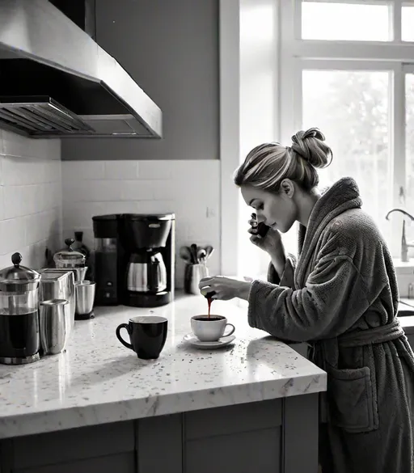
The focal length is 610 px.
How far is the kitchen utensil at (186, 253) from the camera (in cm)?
294.9
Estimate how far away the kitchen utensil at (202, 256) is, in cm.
286.5
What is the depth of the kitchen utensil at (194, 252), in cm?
289.1
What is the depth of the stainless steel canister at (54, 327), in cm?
167.2
